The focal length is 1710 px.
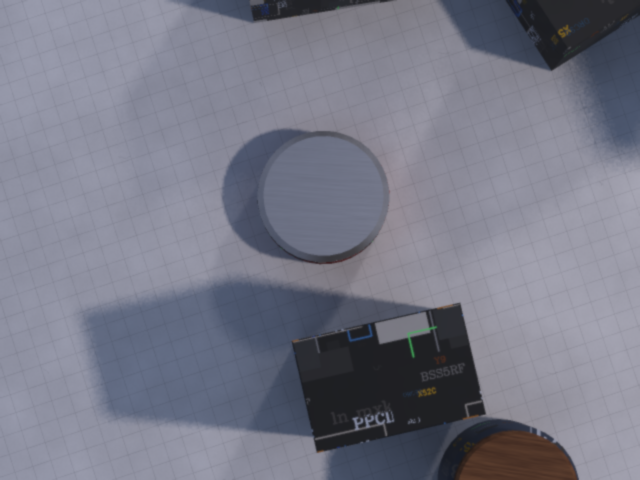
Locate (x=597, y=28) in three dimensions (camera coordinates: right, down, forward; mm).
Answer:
(172, -131, 1060)

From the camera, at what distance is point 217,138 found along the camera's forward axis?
1.133 meters

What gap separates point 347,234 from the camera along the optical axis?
3.590 feet

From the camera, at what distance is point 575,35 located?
1060 millimetres

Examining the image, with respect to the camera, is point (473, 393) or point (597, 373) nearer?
point (473, 393)

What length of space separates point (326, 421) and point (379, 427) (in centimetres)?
3.0

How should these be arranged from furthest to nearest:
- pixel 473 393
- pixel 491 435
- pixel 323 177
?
pixel 323 177
pixel 491 435
pixel 473 393

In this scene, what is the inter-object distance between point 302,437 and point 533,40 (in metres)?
0.303

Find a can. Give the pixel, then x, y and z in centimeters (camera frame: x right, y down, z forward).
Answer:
[323, 197], at (0.2, -2.7, 109.6)

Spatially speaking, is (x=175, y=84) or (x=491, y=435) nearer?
(x=491, y=435)

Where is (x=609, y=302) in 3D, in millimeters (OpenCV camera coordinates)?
(191, 41, 1127)

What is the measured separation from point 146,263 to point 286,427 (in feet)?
0.466

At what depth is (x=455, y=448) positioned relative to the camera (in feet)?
3.502

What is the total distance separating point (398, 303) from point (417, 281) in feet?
0.063

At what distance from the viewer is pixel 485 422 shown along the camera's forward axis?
1100 millimetres

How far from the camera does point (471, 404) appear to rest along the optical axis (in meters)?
0.953

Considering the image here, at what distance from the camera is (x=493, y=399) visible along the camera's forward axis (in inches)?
44.20

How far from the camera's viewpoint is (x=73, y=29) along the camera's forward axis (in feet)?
3.733
